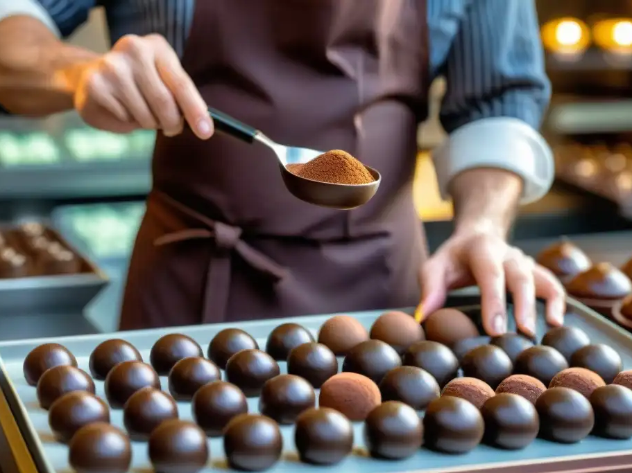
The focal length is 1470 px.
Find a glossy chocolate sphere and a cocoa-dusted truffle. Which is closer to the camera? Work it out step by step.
Glossy chocolate sphere: pixel (100, 453), depth ≈ 73.8 cm
Cocoa-dusted truffle: pixel (349, 395), depth ≈ 82.8 cm
Depths: 73.8 < 82.8
Closer to the camera: glossy chocolate sphere
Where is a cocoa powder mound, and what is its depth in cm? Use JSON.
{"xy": [333, 169], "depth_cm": 91.9}
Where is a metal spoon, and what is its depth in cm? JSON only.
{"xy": [295, 156], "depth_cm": 98.2}
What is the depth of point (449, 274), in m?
1.06
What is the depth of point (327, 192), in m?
0.91
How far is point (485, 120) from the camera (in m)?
1.20
